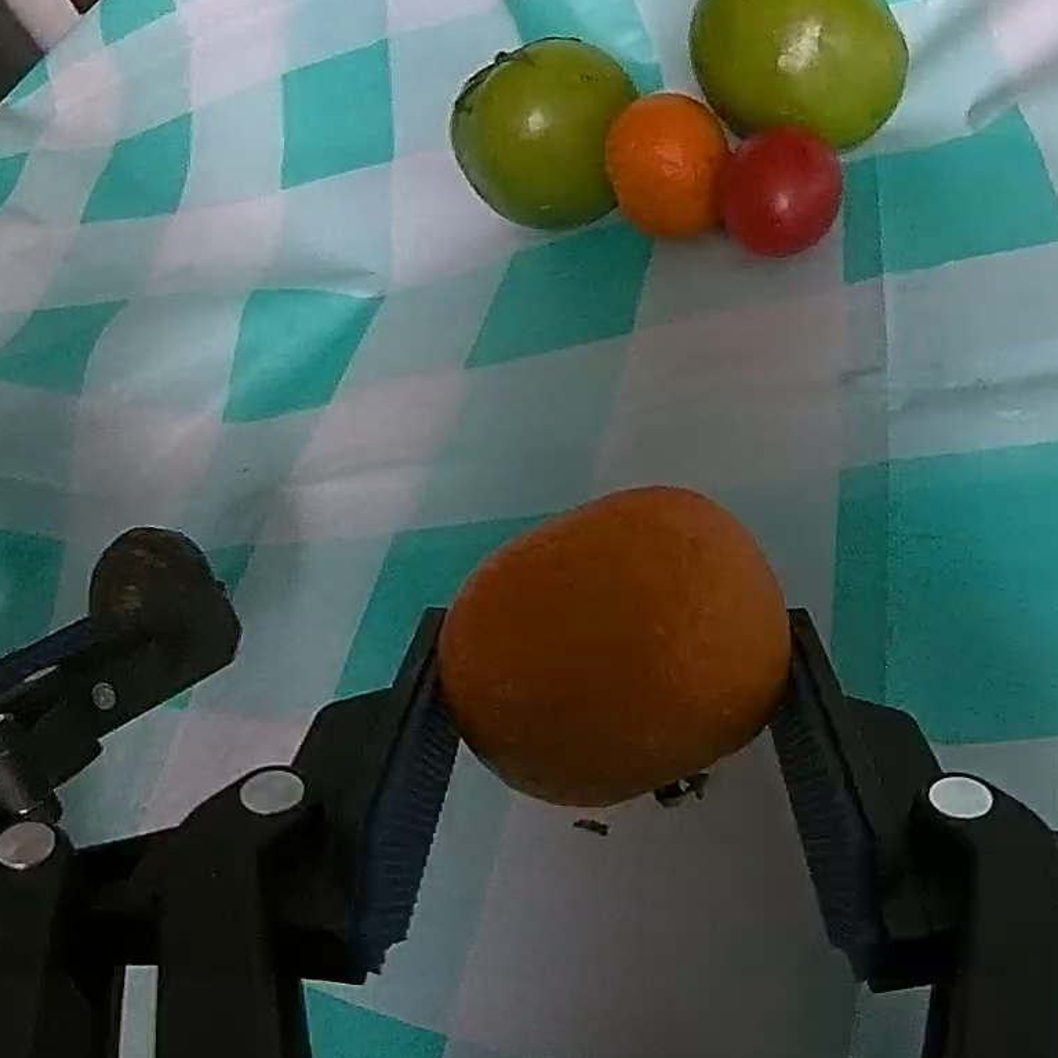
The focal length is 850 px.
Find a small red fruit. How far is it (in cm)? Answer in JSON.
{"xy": [782, 184], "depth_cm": 19.8}
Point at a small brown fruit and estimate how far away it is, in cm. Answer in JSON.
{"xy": [613, 651], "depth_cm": 9.3}
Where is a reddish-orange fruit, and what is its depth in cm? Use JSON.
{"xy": [666, 146], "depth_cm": 21.6}
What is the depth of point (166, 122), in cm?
35.6
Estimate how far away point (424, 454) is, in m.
0.229
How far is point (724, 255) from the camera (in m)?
0.226
